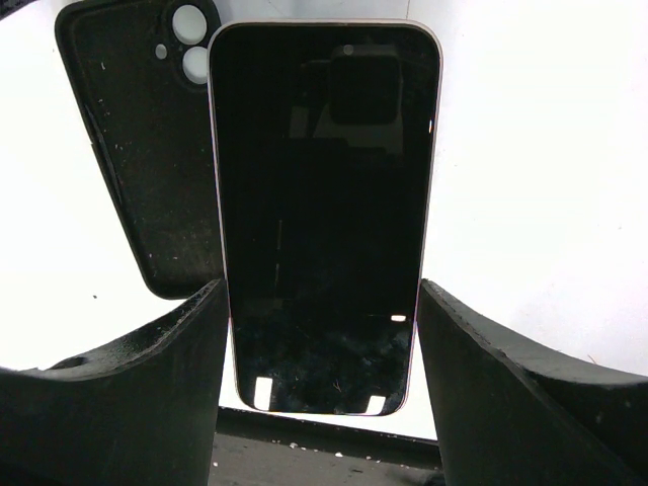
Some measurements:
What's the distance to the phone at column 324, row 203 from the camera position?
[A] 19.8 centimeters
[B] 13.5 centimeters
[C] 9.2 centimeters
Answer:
[B]
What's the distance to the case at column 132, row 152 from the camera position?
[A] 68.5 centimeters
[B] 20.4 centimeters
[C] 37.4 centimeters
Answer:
[B]
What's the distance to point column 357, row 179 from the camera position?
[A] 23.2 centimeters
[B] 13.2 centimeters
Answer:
[B]
